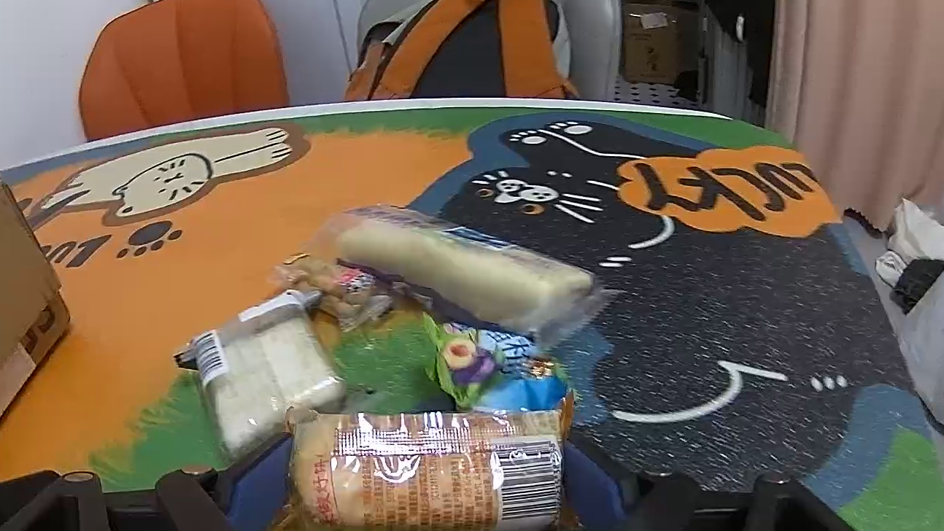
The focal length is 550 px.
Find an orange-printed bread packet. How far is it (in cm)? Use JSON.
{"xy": [425, 477], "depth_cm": 12.5}
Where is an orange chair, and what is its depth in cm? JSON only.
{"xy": [186, 50], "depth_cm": 100.6}
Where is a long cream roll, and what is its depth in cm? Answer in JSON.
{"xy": [463, 268], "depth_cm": 22.3}
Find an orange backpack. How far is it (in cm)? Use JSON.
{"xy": [467, 43], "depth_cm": 69.8}
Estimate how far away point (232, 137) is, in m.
0.493
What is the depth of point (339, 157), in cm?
40.6
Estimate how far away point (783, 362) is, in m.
0.192
